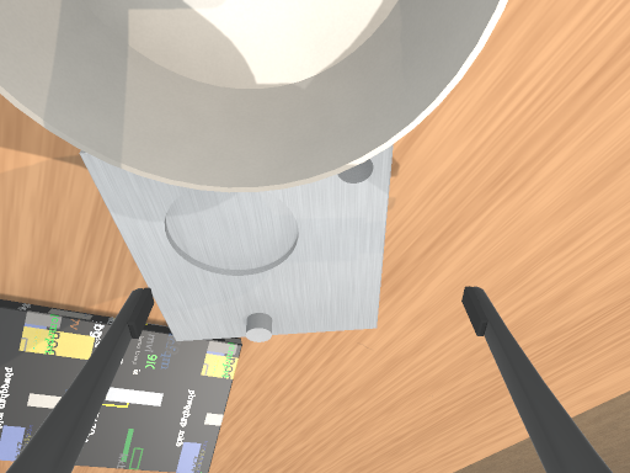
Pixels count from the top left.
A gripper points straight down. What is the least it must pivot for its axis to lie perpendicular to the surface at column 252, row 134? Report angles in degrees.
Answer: 84
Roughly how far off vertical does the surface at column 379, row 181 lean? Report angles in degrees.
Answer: 90
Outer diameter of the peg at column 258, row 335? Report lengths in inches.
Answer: 0.5
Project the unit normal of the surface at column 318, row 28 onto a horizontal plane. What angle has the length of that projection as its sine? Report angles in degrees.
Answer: 0
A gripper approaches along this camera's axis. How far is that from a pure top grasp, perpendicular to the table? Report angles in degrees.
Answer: 46
